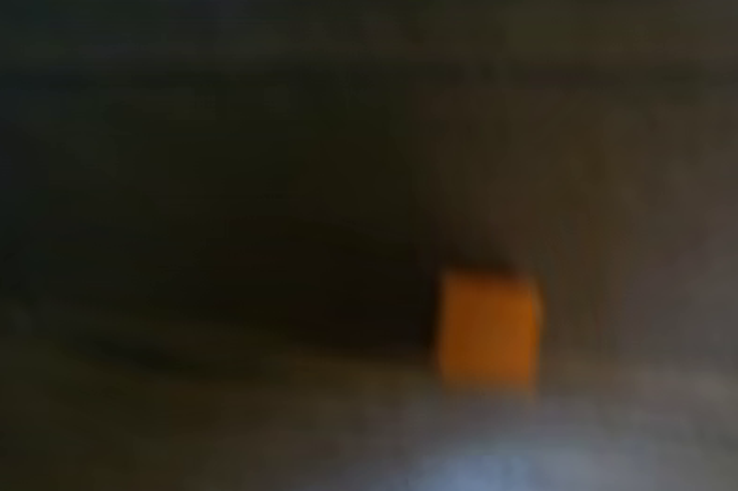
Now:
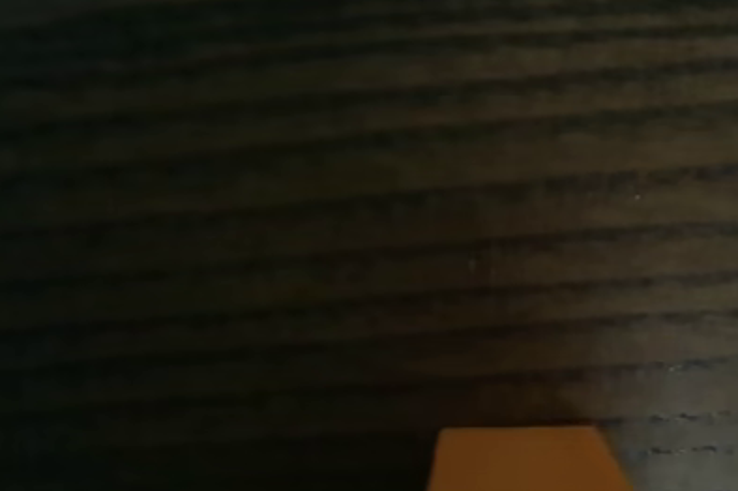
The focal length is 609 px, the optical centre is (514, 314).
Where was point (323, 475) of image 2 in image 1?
[370, 304]
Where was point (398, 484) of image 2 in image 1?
[410, 312]
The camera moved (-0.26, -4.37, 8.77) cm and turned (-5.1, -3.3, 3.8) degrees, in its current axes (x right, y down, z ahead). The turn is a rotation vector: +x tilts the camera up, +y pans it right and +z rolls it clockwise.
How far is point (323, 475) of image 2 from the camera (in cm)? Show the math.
Same point in image 1: (370, 304)
Lens distortion: small
Without the rotation = (370, 304) rotated by (5.1, 3.3, -3.8) degrees = (404, 258)
Disparity in y = 258 - 475 = -217 px
Pixels from centre = 258 - 314 = -56 px
Depth = (focal length * move down - pixels from centre * move ahead) / disparity = (609 * (-4.37) - (-56) * 8.77) / (-217) = (-2661.33 - (-491.12)) / (-217) = -2170.21 / (-217) = 10.0 cm
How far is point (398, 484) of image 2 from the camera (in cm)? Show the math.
Same point in image 1: (410, 312)
Lens distortion: small
Without the rotation = (410, 312) rotated by (5.1, 3.3, -3.8) degrees = (444, 264)
Disparity in y = 264 - 484 = -220 px
Pixels from centre = 264 - 314 = -50 px
Depth = (focal length * move down - pixels from centre * move ahead) / disparity = (609 * (-4.37) - (-50) * 8.77) / (-220) = (-2661.33 - (-438.5)) / (-220) = -2222.83 / (-220) = 10.1 cm
